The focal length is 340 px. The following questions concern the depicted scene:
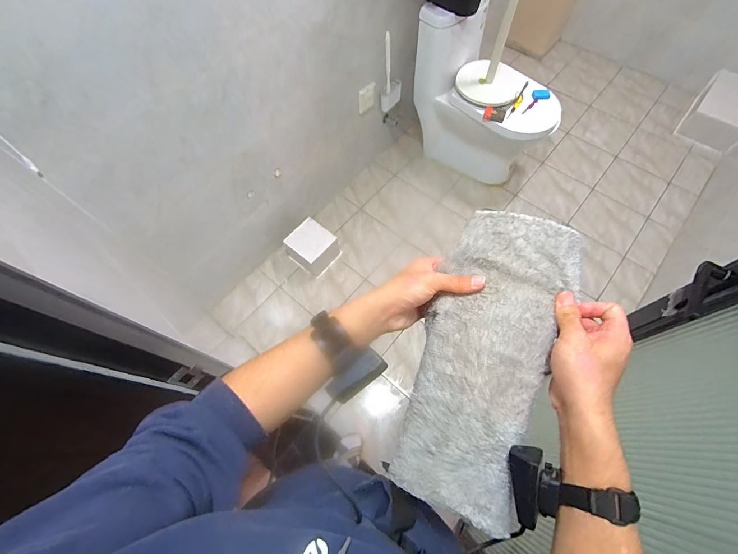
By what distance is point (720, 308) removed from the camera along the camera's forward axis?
53.6cm

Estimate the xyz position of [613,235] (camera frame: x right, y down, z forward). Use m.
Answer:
(1.246, -0.210, 1.726)

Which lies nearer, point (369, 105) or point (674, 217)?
point (369, 105)

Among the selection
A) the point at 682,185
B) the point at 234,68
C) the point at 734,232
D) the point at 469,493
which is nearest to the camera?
the point at 469,493

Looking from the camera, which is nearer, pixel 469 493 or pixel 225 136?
pixel 469 493

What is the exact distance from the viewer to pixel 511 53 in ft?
7.178

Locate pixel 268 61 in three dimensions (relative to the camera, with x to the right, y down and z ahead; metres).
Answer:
(-0.332, -0.714, 1.125)

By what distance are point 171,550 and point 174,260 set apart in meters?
1.207

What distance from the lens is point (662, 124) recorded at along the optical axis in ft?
6.710

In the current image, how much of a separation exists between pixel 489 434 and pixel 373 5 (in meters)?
1.527

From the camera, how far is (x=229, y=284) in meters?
1.554

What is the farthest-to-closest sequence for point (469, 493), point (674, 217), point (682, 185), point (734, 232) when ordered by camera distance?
point (682, 185), point (674, 217), point (734, 232), point (469, 493)

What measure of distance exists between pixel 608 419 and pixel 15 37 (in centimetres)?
112.8

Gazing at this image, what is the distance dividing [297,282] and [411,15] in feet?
4.153

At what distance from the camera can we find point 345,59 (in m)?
1.360

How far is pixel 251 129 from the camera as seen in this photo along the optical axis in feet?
4.014

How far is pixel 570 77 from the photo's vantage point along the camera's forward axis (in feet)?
7.367

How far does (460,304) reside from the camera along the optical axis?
40.8cm

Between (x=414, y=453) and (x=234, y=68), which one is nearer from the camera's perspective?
(x=414, y=453)

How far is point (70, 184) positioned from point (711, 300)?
137.2 centimetres

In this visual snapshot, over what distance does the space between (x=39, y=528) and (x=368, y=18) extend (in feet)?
5.300

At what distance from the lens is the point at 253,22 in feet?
3.306

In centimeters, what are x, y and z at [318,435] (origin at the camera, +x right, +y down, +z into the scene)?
(-20.0, 62.4, 133.6)
